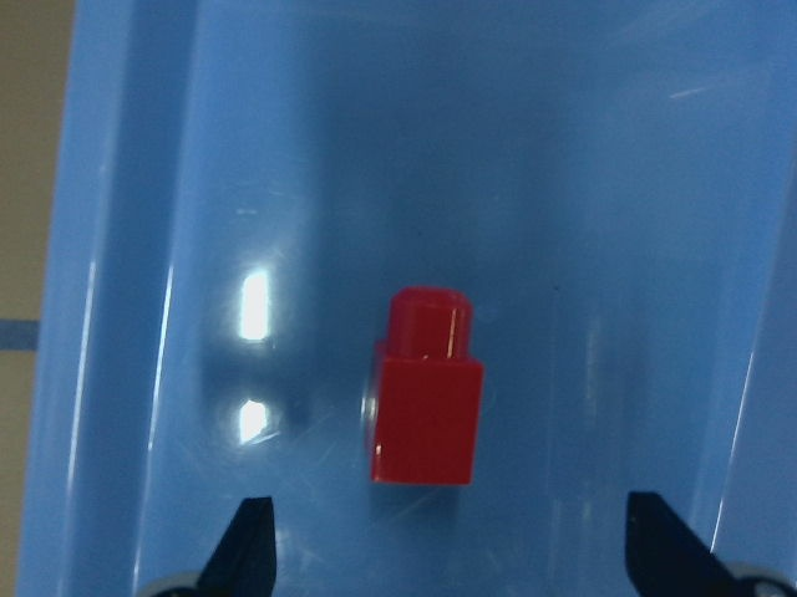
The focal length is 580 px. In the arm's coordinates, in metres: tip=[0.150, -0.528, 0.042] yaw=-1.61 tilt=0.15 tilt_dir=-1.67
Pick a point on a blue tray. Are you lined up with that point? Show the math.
Blue tray: at (599, 187)
Going straight down, the gripper lands at: (441, 496)
Gap right in the picture ≈ 0.064 m
Gap up in the picture ≈ 0.092 m
Picture right, in the arm's axes = (cos(yaw), sin(yaw)) = (cos(-1.61), sin(-1.61)) = (-0.039, -0.999)
Picture up, in the arm's axes = (-sin(yaw), cos(yaw)) = (0.999, -0.039)
Move = gap right × picture right + gap up × picture up = 0.064 × (-0.039, -0.999) + 0.092 × (0.999, -0.039) = (0.089, -0.068) m
Target = tip + move = (0.150, -0.528) + (0.089, -0.068) = (0.239, -0.596) m
Distance to move = √(0.089² + (-0.068)²) = 0.112 m
Lined up (within 0.02 m)? 0.112 ≥ 0.02, so no
